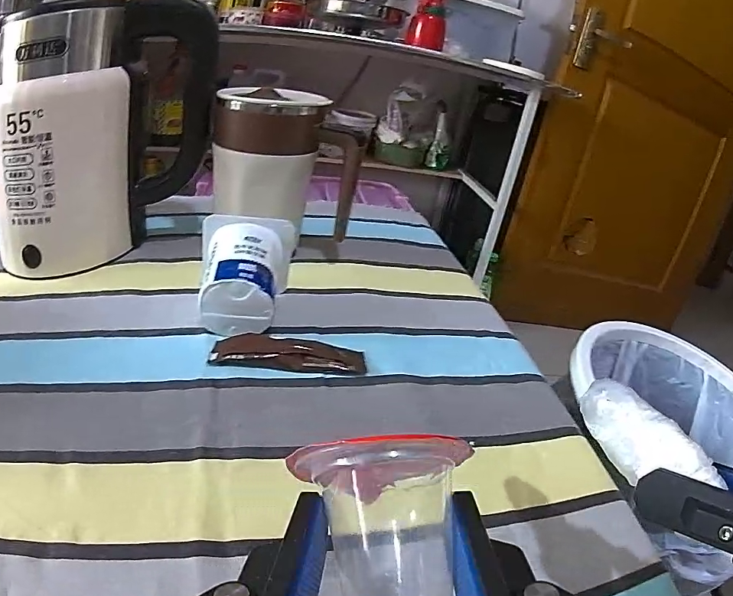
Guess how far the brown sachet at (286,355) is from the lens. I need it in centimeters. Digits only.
26.8

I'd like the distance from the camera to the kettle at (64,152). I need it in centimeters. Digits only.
28.3

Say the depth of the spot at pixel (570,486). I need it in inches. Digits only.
8.8

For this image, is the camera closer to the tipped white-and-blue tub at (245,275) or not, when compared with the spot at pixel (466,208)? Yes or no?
Yes.

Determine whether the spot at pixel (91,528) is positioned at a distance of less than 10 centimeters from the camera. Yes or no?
No.

